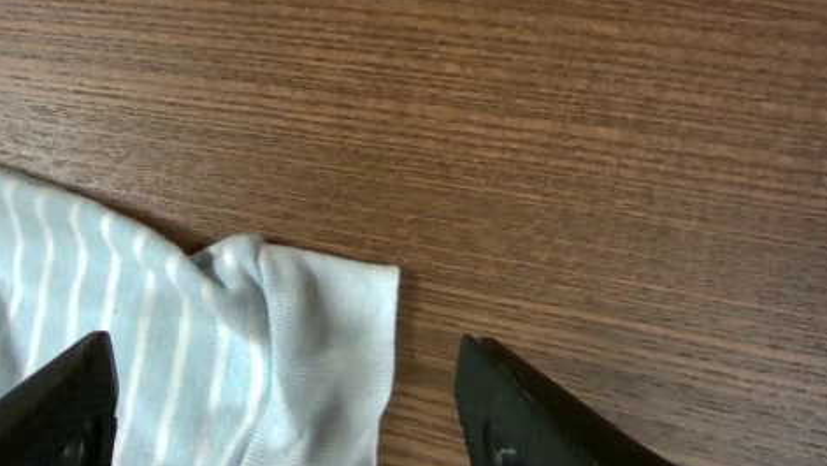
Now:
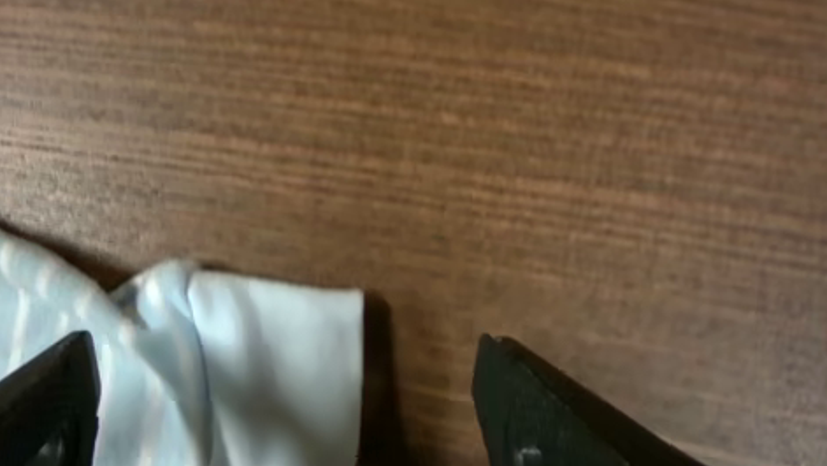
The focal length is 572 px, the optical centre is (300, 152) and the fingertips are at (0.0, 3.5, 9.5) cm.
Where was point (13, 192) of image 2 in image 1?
[85, 133]
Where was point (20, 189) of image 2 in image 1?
[91, 130]
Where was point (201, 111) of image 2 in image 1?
[244, 64]
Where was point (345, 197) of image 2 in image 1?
[365, 134]
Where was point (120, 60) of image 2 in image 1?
[174, 21]
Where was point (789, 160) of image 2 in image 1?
[727, 100]
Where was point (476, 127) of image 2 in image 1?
[473, 75]
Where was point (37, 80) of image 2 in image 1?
[103, 38]
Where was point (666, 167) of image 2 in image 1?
[628, 107]
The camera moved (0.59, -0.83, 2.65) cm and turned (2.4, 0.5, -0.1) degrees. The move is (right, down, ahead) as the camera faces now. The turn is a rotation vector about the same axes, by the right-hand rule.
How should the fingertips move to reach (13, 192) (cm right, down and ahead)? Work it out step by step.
In image 1: (85, 133)
Lens distortion: small
With the camera's turn undone = (85, 133) rotated by (-2.4, -0.5, 0.1) degrees = (79, 157)
Disparity in x = 79 - 13 = 66 px
Pixels from centre = 79 - 300 = -221 px
Depth = (focal length * move right - pixels from centre * move ahead) / disparity = (572 * 0.59 - (-221) * 2.65) / 66 = (337.48 - (-585.65)) / 66 = 923.13 / 66 = 14.0 cm
Right of the camera = (x - centre x) * depth / focal length = (13 - 300) * 14.0 / 572 = -7.0 cm
Down from the camera = (y - centre y) * depth / focal length = (192 - 152) * 14.0 / 572 = 1.0 cm
Offset = (right, down, depth) - fingertips = (-7.0, 1.0, 14.0) - (0.0, 3.5, 9.5) = (-7.0, -2.5, 4.5) cm
Is that point where the fingertips would close? no
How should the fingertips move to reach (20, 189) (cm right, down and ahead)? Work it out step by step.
In image 1: (91, 130)
Lens distortion: small
With the camera's turn undone = (91, 130) rotated by (-2.4, -0.5, 0.1) degrees = (85, 154)
Disparity in x = 85 - 20 = 65 px
Pixels from centre = 85 - 300 = -215 px
Depth = (focal length * move right - pixels from centre * move ahead) / disparity = (572 * 0.59 - (-215) * 2.65) / 65 = (337.48 - (-569.75)) / 65 = 907.23 / 65 = 14.0 cm
Right of the camera = (x - centre x) * depth / focal length = (20 - 300) * 14.0 / 572 = -6.9 cm
Down from the camera = (y - centre y) * depth / focal length = (189 - 152) * 14.0 / 572 = 0.9 cm
Offset = (right, down, depth) - fingertips = (-6.9, 0.9, 14.0) - (0.0, 3.5, 9.5) = (-6.9, -2.6, 4.5) cm
Is that point where the fingertips would close? no
